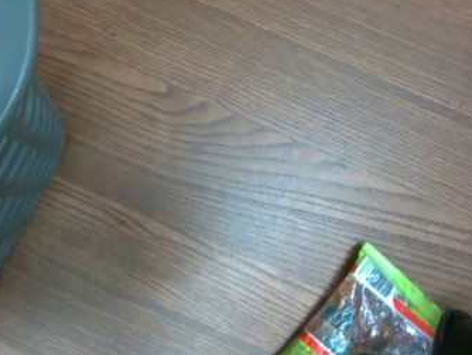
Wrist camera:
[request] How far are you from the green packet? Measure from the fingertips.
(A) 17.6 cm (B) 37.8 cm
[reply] (B)
